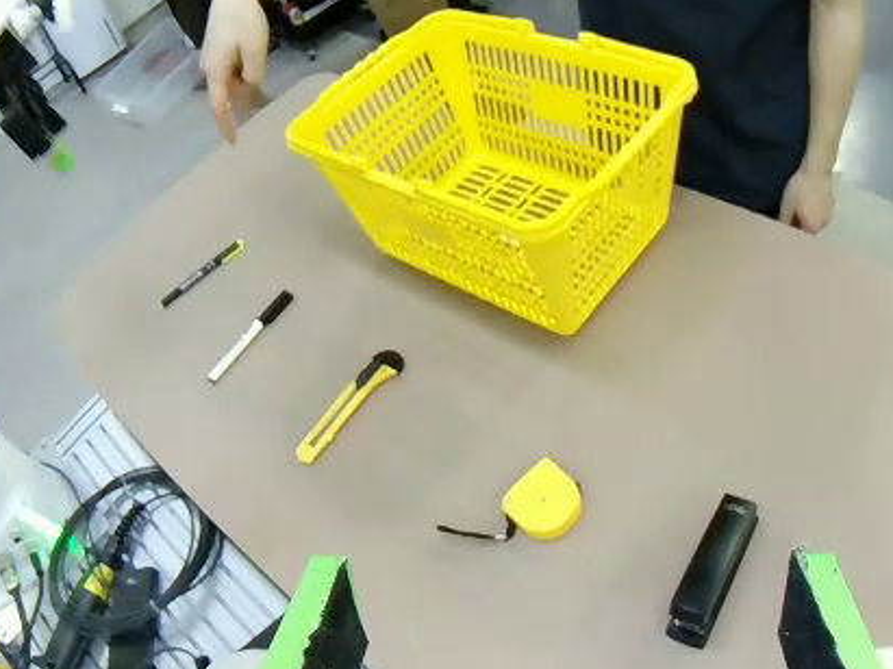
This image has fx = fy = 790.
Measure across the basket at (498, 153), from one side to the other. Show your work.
Real size: about 27.9 cm
Opposite edges: (431, 275), (542, 34)
Size in the image = sqrt((542 - 431)^2 + (275 - 34)^2) = 265 px
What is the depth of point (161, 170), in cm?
277.7
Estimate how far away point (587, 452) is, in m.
0.688
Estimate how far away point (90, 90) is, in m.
3.443
